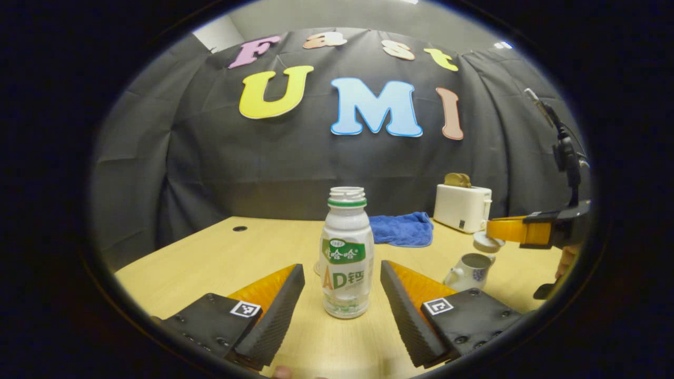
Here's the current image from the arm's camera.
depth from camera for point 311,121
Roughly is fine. 66 centimetres
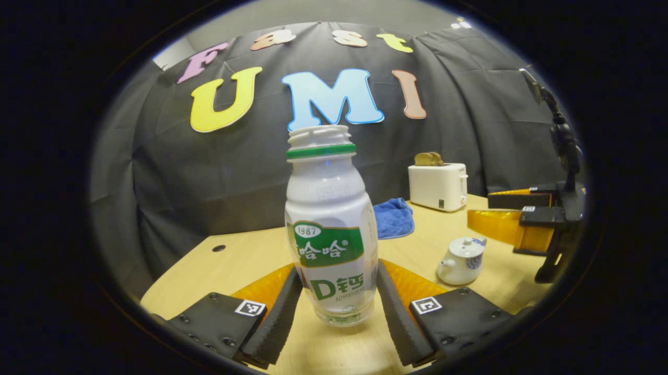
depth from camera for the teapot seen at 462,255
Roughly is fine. 19 centimetres
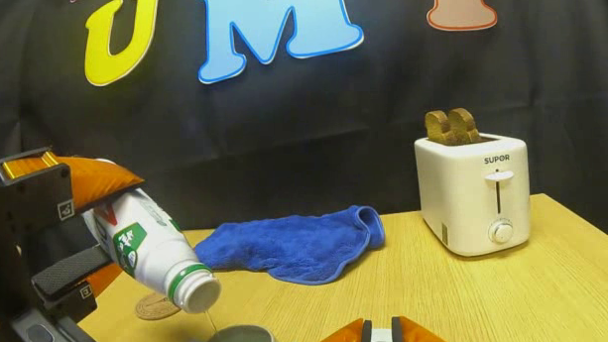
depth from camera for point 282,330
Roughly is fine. 31 centimetres
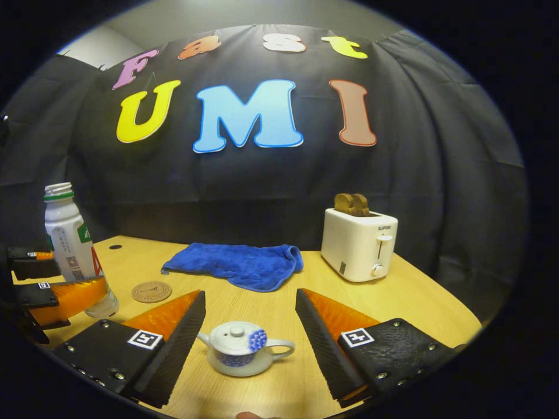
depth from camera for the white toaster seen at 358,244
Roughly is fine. 37 centimetres
